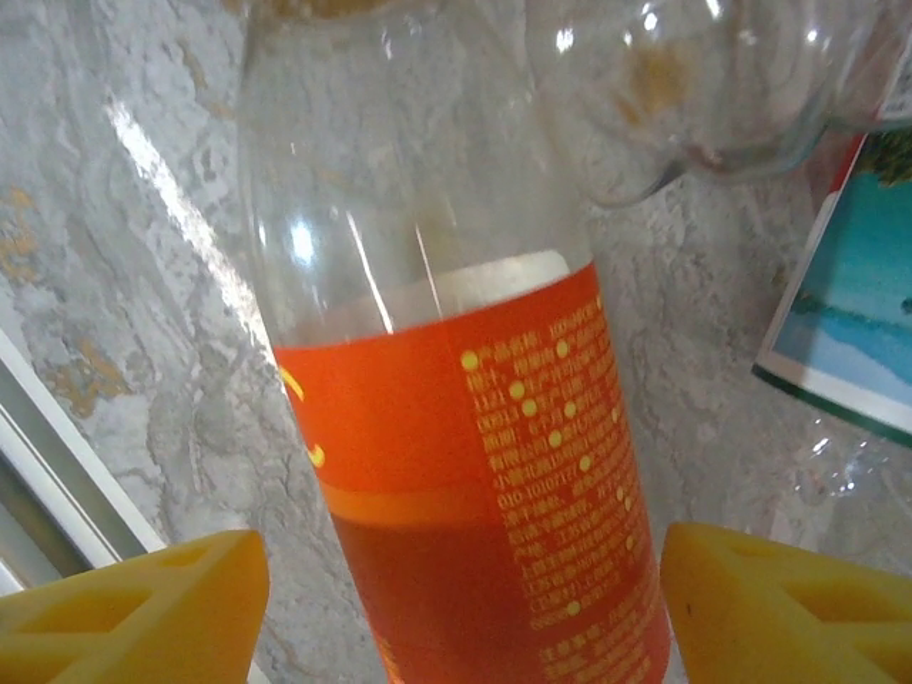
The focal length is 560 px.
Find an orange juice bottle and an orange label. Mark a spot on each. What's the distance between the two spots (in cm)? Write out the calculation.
Orange juice bottle: at (543, 580), depth ≈ 7.7 cm
Orange label: at (470, 448), depth ≈ 7.3 cm
Gap across the image ≈ 2.2 cm
Depth gap = 7.7 - 7.3 = 0.4 cm
Total distance = √(gap across the image² + depth gap²) = √(2.2² + 0.4²) = 2.2 cm
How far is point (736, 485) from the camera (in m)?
0.141
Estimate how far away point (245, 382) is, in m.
0.135
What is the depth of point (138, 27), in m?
0.116
